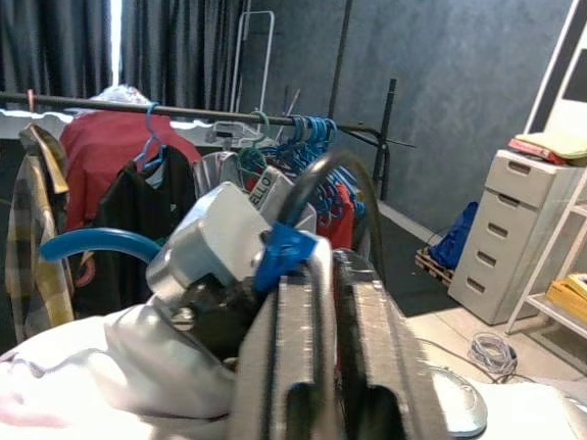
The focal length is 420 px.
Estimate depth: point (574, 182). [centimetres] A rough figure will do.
about 146 centimetres

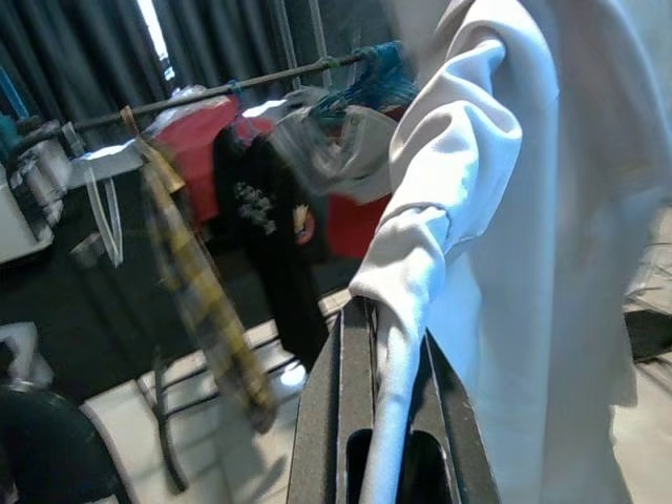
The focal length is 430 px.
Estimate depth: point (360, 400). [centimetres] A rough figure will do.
about 7 centimetres

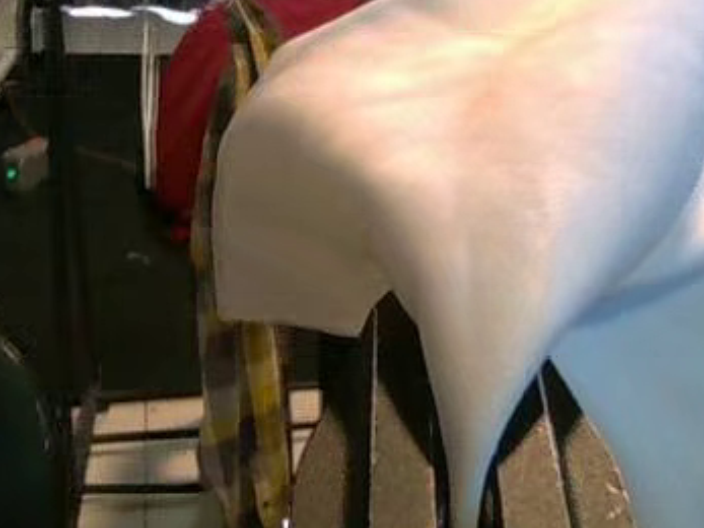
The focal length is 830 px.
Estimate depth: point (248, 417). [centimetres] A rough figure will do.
about 90 centimetres

